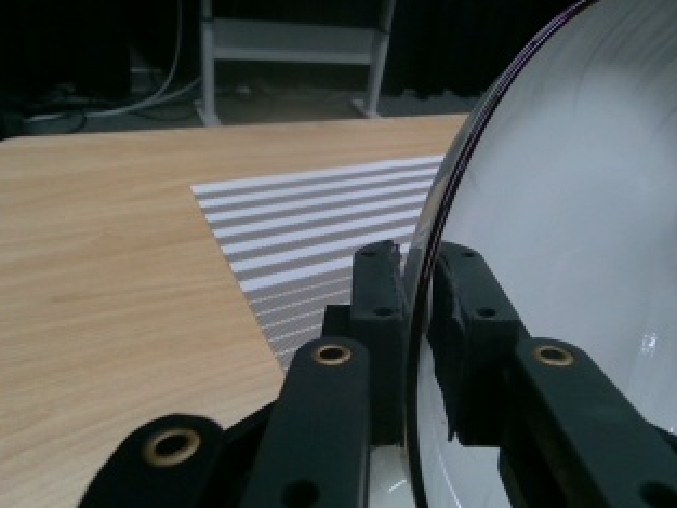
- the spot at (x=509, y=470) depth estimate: 7 centimeters
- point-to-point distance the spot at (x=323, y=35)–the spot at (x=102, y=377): 191 centimeters
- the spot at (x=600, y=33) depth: 12 centimeters
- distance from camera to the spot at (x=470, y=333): 7 centimeters
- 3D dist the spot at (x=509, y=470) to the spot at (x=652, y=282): 13 centimeters
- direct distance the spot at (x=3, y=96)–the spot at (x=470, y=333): 165 centimeters
